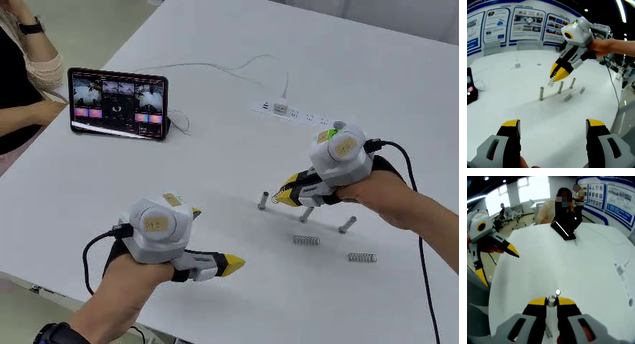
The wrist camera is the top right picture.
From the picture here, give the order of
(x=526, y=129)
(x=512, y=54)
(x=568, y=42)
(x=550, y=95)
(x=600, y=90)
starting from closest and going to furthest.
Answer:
1. (x=526, y=129)
2. (x=568, y=42)
3. (x=550, y=95)
4. (x=600, y=90)
5. (x=512, y=54)

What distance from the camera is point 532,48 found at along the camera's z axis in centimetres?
100.8

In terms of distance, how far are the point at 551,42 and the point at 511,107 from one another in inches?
99.54

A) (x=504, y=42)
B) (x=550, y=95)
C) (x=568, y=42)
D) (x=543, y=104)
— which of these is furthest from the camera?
(x=504, y=42)

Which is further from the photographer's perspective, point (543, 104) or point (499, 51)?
point (499, 51)

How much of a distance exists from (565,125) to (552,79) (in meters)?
0.149

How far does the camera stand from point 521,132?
0.161m

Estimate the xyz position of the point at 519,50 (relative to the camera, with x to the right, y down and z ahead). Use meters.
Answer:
(-0.429, -0.455, 0.883)

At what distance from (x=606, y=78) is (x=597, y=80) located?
0.244m

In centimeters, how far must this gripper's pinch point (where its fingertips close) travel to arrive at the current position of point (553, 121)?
11.1

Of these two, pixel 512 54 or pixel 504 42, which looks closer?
pixel 512 54

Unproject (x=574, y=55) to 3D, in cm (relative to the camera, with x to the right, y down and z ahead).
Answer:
(6.3, -7.9, 18.4)

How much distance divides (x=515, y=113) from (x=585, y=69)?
709 millimetres

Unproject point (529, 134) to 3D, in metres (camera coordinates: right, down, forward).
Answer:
(-0.058, 0.138, 0.161)

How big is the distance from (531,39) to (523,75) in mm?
1958

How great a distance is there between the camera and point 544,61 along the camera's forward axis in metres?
0.623

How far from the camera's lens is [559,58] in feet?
0.724

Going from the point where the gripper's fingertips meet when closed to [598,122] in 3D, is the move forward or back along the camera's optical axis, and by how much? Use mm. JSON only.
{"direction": "back", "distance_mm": 29}

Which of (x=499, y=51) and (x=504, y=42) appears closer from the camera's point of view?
(x=499, y=51)

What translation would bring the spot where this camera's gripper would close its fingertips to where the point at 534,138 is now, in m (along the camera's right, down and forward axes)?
(-0.050, 0.084, 0.040)

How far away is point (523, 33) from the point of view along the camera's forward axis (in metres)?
1.575

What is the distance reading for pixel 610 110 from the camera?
27.2cm

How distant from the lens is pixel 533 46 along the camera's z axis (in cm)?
99.7

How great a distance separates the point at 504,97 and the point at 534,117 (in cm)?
14.0

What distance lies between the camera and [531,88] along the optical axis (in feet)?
1.043

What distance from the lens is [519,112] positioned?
214 mm

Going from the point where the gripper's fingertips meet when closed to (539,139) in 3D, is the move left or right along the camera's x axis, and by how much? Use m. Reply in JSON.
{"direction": "left", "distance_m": 0.036}
